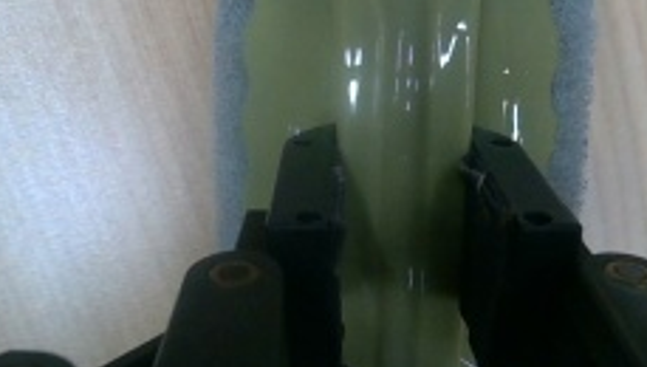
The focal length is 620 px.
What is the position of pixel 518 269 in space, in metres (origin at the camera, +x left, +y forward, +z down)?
(-0.024, 0.076, 0.011)

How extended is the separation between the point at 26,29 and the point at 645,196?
0.178 metres

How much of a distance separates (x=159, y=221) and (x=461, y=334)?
0.092 m

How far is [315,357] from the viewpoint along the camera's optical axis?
8.2 cm

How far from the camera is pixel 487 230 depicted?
8.3cm

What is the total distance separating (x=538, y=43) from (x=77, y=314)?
13.0 centimetres

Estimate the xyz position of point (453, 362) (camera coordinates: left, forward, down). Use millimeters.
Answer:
(-20, 96, 28)

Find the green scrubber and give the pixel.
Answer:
(402,80)

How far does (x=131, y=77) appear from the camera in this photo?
0.503 ft

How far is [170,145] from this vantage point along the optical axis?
0.158 meters

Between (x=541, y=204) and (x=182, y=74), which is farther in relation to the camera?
(x=182, y=74)

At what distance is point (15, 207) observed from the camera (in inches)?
6.08

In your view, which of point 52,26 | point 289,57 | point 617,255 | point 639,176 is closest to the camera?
point 617,255

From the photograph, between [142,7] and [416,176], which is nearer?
[416,176]

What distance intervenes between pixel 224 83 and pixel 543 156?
2.54 inches

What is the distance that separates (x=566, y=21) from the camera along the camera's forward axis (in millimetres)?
118

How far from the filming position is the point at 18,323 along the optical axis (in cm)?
16.0

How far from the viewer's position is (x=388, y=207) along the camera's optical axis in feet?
0.306
